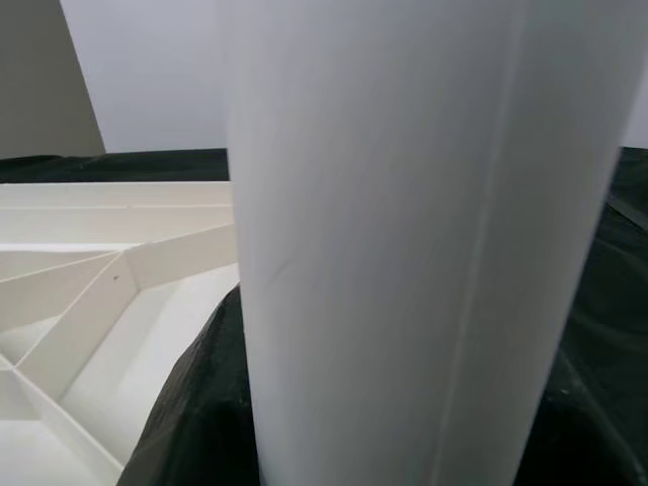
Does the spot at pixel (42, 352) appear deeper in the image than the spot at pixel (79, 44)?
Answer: No.
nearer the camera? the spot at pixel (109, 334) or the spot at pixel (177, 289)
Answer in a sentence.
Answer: Of the spot at pixel (109, 334) and the spot at pixel (177, 289), nearest the camera position is the spot at pixel (109, 334).
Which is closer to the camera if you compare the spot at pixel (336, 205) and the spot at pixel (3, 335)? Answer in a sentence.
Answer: Between the spot at pixel (336, 205) and the spot at pixel (3, 335), the one more in the foreground is the spot at pixel (336, 205).
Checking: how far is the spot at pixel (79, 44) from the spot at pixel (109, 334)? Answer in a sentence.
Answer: The real-world distance between the spot at pixel (79, 44) and the spot at pixel (109, 334) is approximately 446 millimeters.
